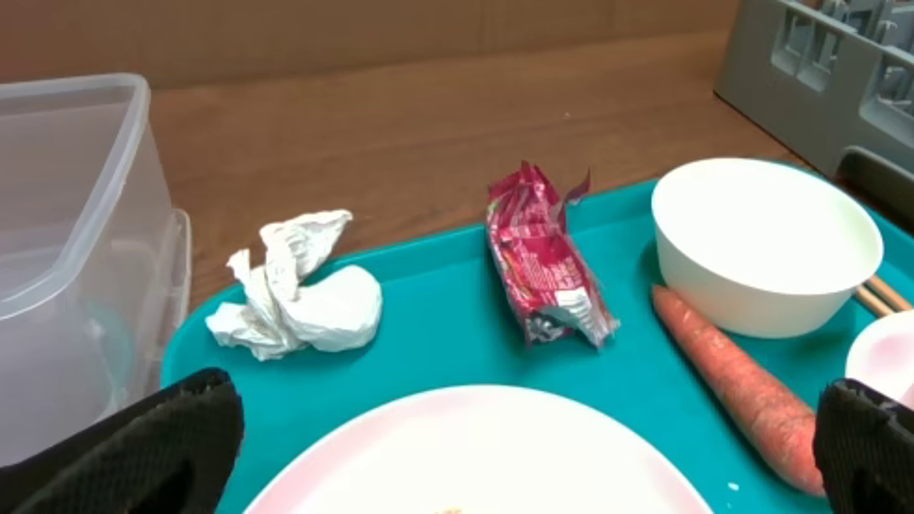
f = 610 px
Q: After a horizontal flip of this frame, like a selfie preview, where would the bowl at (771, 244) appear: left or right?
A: left
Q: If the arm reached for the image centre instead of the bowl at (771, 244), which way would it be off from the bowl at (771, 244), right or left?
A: left
